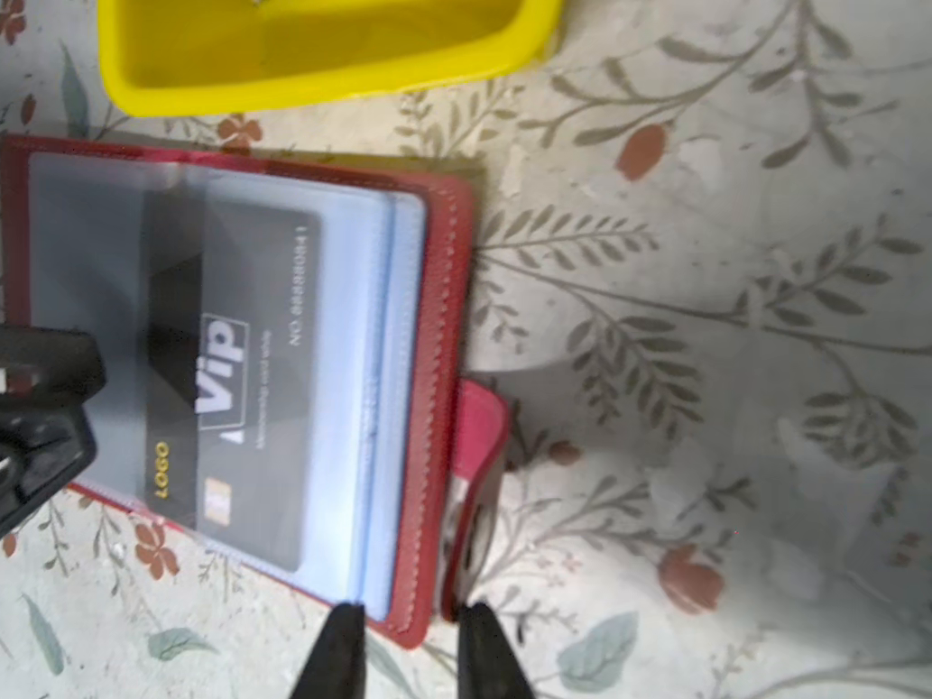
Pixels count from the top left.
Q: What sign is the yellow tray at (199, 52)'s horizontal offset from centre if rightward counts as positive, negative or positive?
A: negative
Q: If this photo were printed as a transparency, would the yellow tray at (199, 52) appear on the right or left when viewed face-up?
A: left
